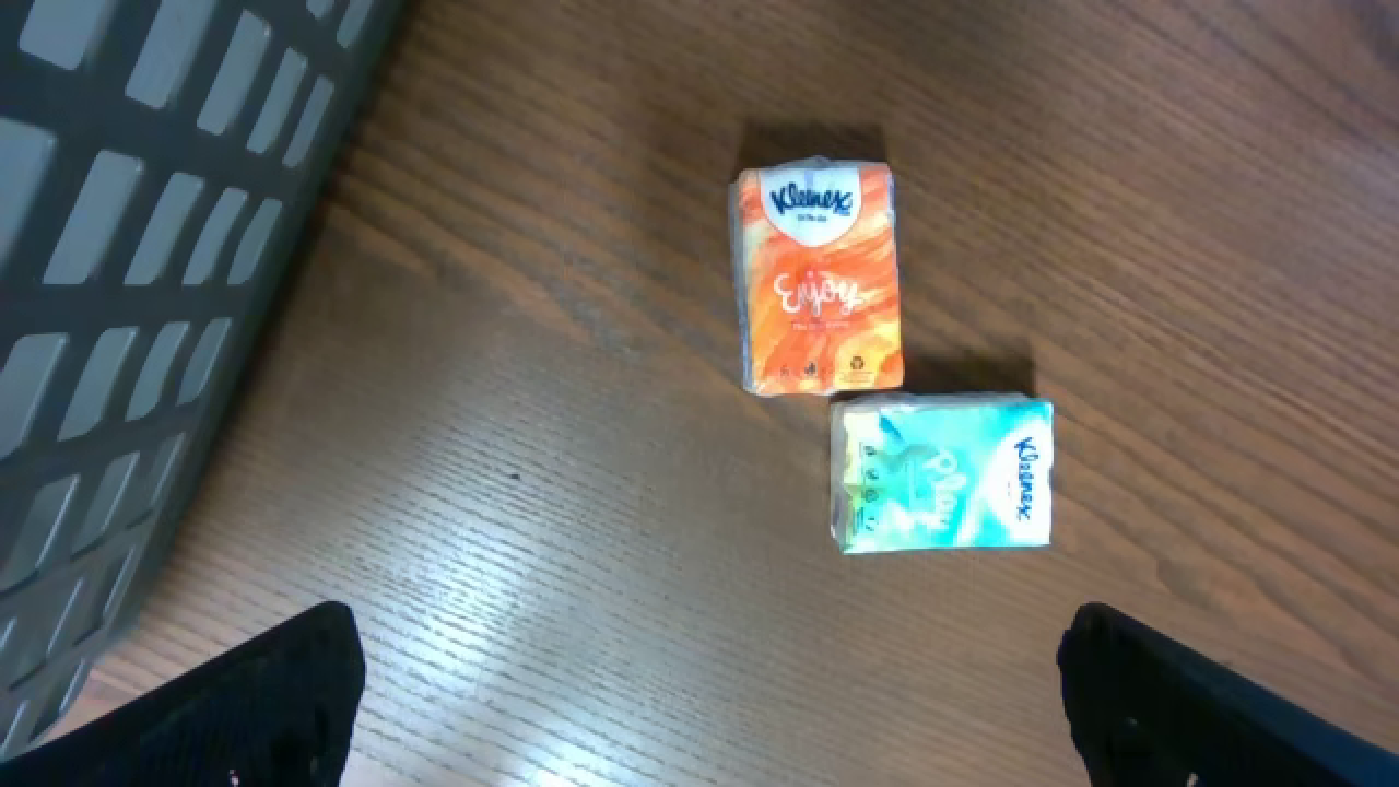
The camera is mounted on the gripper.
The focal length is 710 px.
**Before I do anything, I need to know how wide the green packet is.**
Approx. 0.051 m.

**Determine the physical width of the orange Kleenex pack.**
Approx. 0.054 m.

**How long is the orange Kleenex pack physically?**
Approx. 0.076 m.

